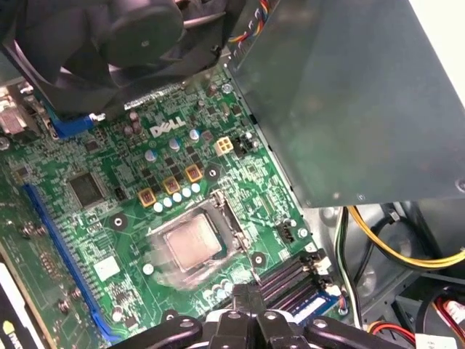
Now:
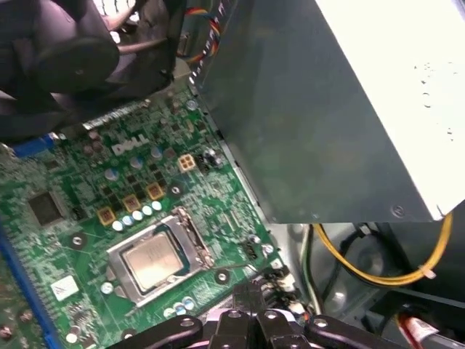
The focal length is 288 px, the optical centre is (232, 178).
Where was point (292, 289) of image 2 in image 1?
[325, 272]
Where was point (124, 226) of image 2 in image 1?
[164, 208]
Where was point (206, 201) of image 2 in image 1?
[242, 184]
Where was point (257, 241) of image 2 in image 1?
[293, 224]
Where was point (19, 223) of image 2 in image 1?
[62, 203]
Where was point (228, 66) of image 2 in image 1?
[273, 46]
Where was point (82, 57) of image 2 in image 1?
[152, 27]
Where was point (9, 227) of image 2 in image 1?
[52, 208]
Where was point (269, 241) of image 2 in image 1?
[303, 225]
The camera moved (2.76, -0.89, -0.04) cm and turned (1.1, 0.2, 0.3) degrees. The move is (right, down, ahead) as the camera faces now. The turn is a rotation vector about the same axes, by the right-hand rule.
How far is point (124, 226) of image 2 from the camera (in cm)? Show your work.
Same point in image 1: (164, 208)
Lens distortion: small
With the camera's turn undone = (164, 208) rotated by (-1.1, -0.2, -0.3) degrees = (163, 214)
Disparity in x = 163 - 124 = 39 px
Pixels from centre = 163 - 232 = -69 px
Depth = (focal length · move right - pixels from centre · move ahead) / disparity = (288 · 2.76 - (-69) · (-0.04)) / 39 = (794.88 - 2.76) / 39 = 792.12 / 39 = 20.3 cm
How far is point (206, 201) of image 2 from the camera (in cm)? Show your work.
Same point in image 1: (242, 184)
Lens distortion: small
With the camera's turn undone = (242, 184) rotated by (-1.1, -0.2, -0.3) degrees = (241, 189)
Disparity in x = 241 - 206 = 35 px
Pixels from centre = 241 - 232 = 9 px
Depth = (focal length · move right - pixels from centre · move ahead) / disparity = (288 · 2.76 - 9 · (-0.04)) / 35 = (794.88 - (-0.36)) / 35 = 795.24 / 35 = 22.7 cm
